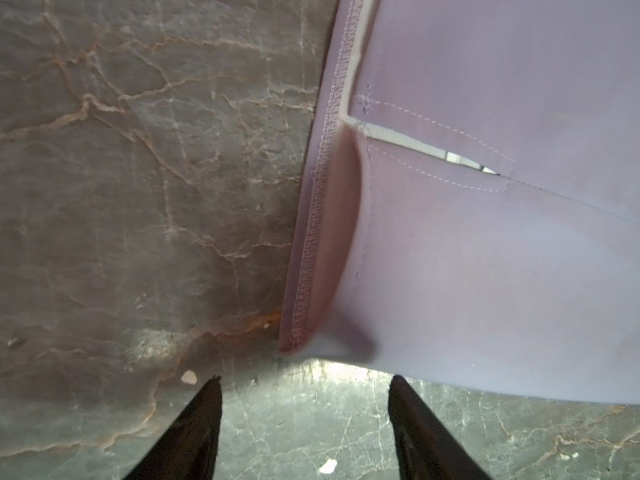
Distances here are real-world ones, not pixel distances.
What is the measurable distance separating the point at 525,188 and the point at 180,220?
0.148 m

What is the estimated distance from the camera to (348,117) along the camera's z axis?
4.80 inches

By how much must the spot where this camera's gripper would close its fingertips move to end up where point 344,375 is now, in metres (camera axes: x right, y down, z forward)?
(0.018, 0.011, 0.038)

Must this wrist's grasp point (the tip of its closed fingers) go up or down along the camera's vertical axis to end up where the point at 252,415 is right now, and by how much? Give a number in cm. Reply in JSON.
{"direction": "down", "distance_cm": 2.5}

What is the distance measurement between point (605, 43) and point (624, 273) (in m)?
0.105

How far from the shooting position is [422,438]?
71mm

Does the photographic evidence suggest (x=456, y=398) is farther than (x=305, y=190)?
Yes

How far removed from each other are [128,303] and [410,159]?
0.133 metres

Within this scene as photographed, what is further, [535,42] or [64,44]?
[535,42]

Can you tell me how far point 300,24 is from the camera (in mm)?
115

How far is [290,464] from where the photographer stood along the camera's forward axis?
0.423ft

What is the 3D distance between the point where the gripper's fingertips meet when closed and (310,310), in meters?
0.037

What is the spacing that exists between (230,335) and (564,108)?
0.566 feet

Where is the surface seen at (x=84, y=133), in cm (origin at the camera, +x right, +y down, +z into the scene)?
(-9.0, -3.8, 9.8)

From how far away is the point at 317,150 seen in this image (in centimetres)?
12.1

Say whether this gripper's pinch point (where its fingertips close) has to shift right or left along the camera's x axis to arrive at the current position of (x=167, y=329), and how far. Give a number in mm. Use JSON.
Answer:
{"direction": "left", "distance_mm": 58}

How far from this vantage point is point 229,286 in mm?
116

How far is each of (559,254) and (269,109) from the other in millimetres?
147

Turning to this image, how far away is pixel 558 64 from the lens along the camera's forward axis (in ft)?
0.401

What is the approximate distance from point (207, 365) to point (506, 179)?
15.0cm

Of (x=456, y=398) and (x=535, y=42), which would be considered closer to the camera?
(x=535, y=42)

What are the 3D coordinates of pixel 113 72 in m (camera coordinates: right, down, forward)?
(-0.080, -0.060, 0.099)

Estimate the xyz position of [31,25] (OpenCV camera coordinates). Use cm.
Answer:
(-10.4, -7.3, 9.2)

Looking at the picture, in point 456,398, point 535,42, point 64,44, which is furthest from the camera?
point 456,398

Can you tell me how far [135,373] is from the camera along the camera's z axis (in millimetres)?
109

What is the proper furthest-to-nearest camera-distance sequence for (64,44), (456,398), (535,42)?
(456,398)
(535,42)
(64,44)

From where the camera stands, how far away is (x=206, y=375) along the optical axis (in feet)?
0.381
